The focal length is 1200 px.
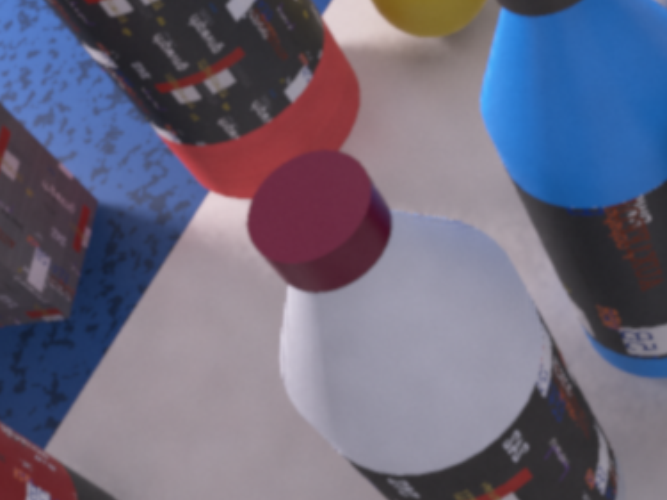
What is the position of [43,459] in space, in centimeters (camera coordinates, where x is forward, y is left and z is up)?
(43.1, 10.2, -7.4)

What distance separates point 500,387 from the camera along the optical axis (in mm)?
290

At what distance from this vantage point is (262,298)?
0.505 m

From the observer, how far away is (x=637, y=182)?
321 mm

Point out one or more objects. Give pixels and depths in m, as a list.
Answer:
- bottle (605, 139): 0.310 m

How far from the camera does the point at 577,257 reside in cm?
35.7

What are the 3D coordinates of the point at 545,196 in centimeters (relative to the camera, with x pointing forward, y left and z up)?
(33.5, -6.0, 1.5)

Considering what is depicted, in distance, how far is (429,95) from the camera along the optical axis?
528mm

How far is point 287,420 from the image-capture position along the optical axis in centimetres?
46.7

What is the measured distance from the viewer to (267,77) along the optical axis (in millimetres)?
487

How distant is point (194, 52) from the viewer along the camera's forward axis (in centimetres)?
46.4
